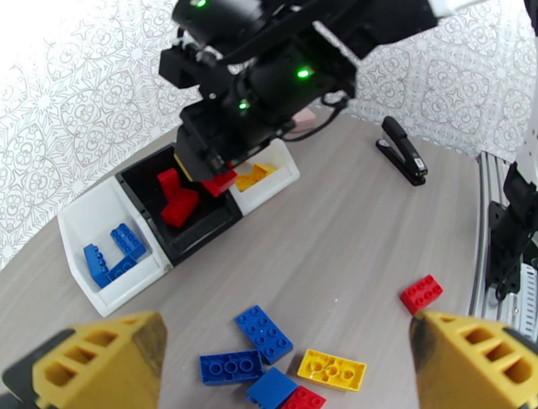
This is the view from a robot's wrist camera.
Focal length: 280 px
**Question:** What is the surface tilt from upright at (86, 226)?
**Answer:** 2°

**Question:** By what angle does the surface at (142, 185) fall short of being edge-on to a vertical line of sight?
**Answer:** 2°

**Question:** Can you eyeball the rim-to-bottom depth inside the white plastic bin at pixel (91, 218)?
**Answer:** 3.0 inches

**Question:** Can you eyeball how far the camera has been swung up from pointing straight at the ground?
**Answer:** 46°

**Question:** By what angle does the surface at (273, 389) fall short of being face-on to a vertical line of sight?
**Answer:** 1°

